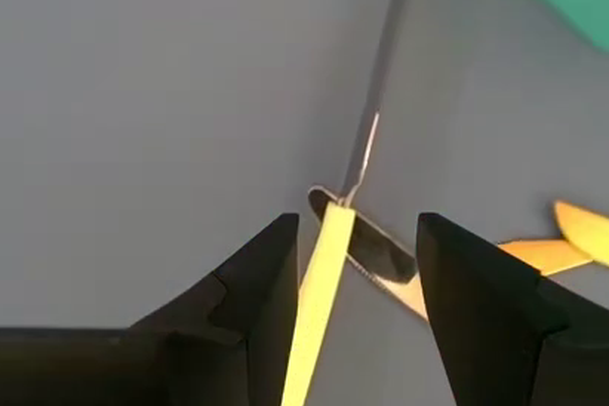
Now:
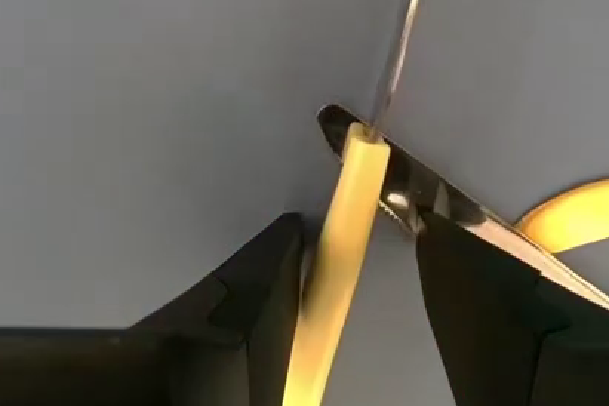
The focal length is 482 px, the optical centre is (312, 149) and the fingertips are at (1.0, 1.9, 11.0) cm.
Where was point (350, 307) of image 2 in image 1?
[328, 336]
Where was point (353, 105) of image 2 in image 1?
[330, 187]
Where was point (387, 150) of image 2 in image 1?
[353, 213]
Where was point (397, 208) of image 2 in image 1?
[361, 262]
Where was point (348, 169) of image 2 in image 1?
[325, 227]
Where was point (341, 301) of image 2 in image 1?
[321, 326]
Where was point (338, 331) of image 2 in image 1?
[317, 348]
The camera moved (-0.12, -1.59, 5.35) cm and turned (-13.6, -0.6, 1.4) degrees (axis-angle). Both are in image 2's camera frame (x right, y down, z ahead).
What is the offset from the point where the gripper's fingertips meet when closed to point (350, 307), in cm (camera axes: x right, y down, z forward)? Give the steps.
Same point in image 1: (328, 336)
Lens distortion: small
Corrected for the turn = (328, 336) rotated by (13.6, 0.6, -1.4) degrees = (335, 213)
Shift in y = 213 - 307 = -94 px
Pixels from centre = 213 - 149 = 64 px
Depth = (focal length × move down - pixels from centre × move ahead) / shift = (482 × (-1.59) - 64 × 5.35) / (-94) = (-766.38 - 342.4) / (-94) = -1108.78 / (-94) = 11.8 cm
Right of the camera = (x - centre x) × depth / focal length = (350 - 312) × 11.8 / 482 = 0.9 cm
Down from the camera = (y - centre y) × depth / focal length = (307 - 149) × 11.8 / 482 = 3.9 cm
From the fingertips = (right, down, depth) - fingertips = (0.9, 3.9, 11.8) - (1.0, 1.9, 11.0) = (-0.1, 2.0, 0.8) cm
If I closed now, would that point be between the fingertips? no
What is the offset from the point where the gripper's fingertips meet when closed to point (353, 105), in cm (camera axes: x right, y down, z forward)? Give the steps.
Same point in image 1: (330, 187)
Lens distortion: small
Corrected for the turn = (330, 187) rotated by (13.6, 0.6, -1.4) degrees = (335, 71)
Shift in y = 71 - 105 = -34 px
Pixels from centre = 71 - 149 = -78 px
Depth = (focal length × move down - pixels from centre × move ahead) / shift = (482 × (-1.59) - (-78) × 5.35) / (-34) = (-766.38 - (-417.3)) / (-34) = -349.08 / (-34) = 10.3 cm
Right of the camera = (x - centre x) × depth / focal length = (353 - 312) × 10.3 / 482 = 0.9 cm
Down from the camera = (y - centre y) × depth / focal length = (105 - 149) × 10.3 / 482 = -0.9 cm
From the fingertips = (right, down, depth) - fingertips = (0.9, -0.9, 10.3) - (1.0, 1.9, 11.0) = (-0.1, -2.8, -0.7) cm
If I closed now, would that point be between the fingertips? no
